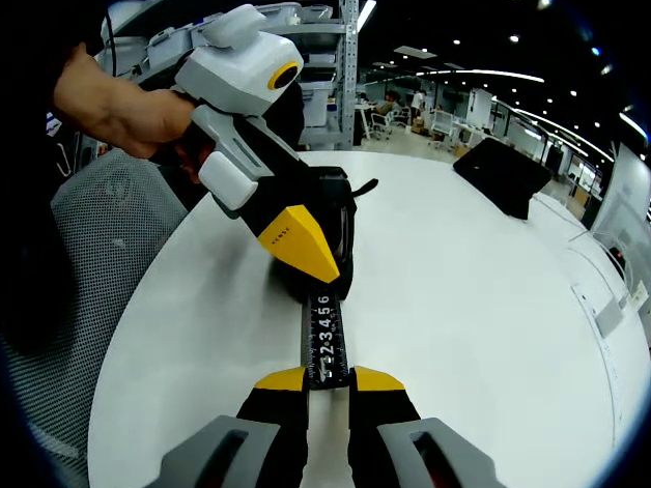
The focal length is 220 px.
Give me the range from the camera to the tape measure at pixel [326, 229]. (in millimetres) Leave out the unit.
148
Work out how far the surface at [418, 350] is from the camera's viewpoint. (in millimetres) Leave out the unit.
136
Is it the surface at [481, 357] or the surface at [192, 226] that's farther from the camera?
surface at [192, 226]
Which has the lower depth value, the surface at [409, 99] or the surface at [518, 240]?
surface at [518, 240]
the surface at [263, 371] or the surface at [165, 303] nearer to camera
surface at [263, 371]
